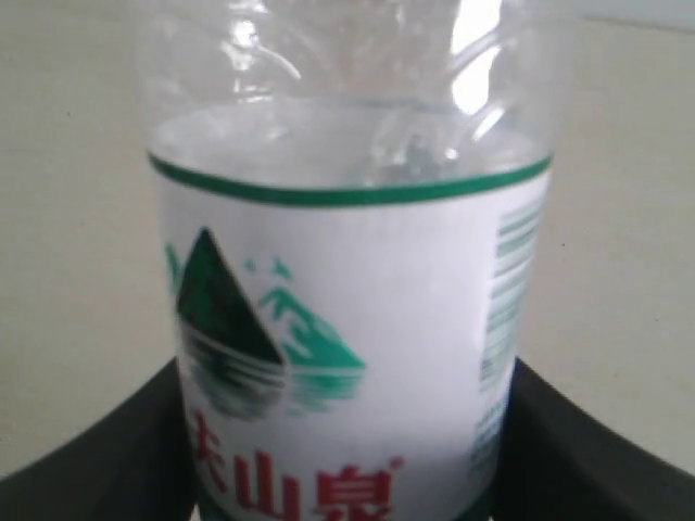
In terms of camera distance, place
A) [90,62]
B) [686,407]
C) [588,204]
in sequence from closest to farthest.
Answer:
[686,407]
[588,204]
[90,62]

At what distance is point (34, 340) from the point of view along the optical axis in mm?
289

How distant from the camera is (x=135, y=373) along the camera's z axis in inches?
11.06

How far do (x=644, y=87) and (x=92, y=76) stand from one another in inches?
13.77

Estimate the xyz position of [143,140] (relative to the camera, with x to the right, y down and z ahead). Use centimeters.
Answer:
(-12.4, -6.0, 33.1)

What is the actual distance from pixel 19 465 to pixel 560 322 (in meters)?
0.283

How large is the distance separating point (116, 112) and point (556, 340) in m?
0.293

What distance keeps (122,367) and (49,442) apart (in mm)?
48

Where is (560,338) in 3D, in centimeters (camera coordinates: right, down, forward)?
(11.2, 5.2, 28.0)

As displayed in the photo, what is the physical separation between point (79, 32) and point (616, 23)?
1.169 feet

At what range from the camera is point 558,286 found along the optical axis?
0.951 feet

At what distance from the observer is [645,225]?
30.1 cm

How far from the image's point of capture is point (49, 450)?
0.880 feet

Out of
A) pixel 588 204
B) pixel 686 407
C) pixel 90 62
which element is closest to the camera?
pixel 686 407

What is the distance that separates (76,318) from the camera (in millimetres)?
293

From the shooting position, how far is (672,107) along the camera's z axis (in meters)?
0.328

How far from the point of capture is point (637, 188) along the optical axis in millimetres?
309

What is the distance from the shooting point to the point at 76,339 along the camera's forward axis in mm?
289

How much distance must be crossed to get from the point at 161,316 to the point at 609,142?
10.90 inches

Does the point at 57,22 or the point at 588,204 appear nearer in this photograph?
the point at 588,204

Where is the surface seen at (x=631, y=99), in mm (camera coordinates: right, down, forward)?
(175, -85, 331)

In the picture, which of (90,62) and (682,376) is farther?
(90,62)
